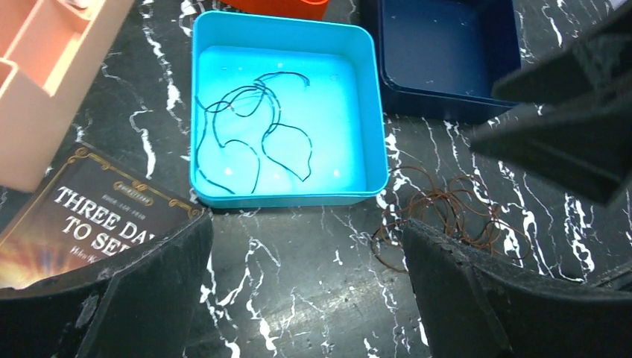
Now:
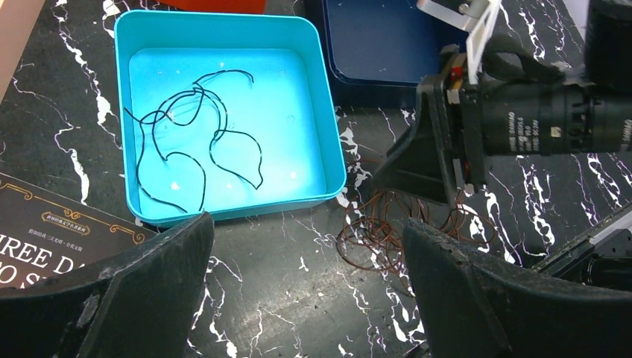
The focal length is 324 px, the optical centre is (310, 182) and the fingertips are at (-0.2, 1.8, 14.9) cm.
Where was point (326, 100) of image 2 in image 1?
[375, 104]
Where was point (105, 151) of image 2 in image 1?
[171, 134]
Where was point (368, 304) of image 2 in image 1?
[396, 304]
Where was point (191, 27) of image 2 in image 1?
[258, 29]
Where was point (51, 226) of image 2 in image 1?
[120, 194]
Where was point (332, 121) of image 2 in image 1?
[379, 125]
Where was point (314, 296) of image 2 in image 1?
[345, 289]
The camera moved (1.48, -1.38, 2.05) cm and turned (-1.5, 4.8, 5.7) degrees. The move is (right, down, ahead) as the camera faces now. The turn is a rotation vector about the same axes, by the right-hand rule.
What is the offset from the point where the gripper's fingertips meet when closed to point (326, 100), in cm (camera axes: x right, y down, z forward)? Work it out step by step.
In image 1: (375, 104)
Lens distortion: small
With the camera's turn undone = (375, 104) rotated by (1.5, -4.8, -5.7) degrees = (339, 91)
Shift in x = 339 - 326 = 13 px
Pixels from centre = 339 - 310 = 29 px
Depth = (focal length * move right - pixels from centre * move ahead) / shift = (324 * 1.48 - 29 * 2.05) / 13 = (479.52 - 59.45) / 13 = 420.07 / 13 = 32.3 cm
Right of the camera = (x - centre x) * depth / focal length = (326 - 310) * 32.3 / 324 = 1.6 cm
Down from the camera = (y - centre y) * depth / focal length = (100 - 182) * 32.3 / 324 = -8.2 cm
Offset = (right, down, depth) - fingertips = (1.6, -8.2, 32.3) - (-0.2, 1.8, 14.9) = (1.8, -10.0, 17.4) cm
Is that point where the fingertips would close? no
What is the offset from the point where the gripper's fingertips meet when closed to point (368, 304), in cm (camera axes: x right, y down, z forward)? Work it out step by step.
In image 1: (396, 304)
Lens distortion: small
With the camera's turn undone = (396, 304) rotated by (1.5, -4.8, -5.7) degrees = (378, 285)
Shift in y = 285 - 304 = -19 px
Pixels from centre = 285 - 182 = 103 px
Depth = (focal length * move down - pixels from centre * move ahead) / shift = (324 * (-1.38) - 103 * 2.05) / (-19) = (-447.12 - 211.15) / (-19) = -658.27 / (-19) = 34.6 cm
Right of the camera ~ 6.3 cm
Down from the camera ~ 13.2 cm
Offset = (right, down, depth) - fingertips = (6.3, 13.2, 34.6) - (-0.2, 1.8, 14.9) = (6.5, 11.4, 19.7) cm
Is that point where the fingertips would close? no
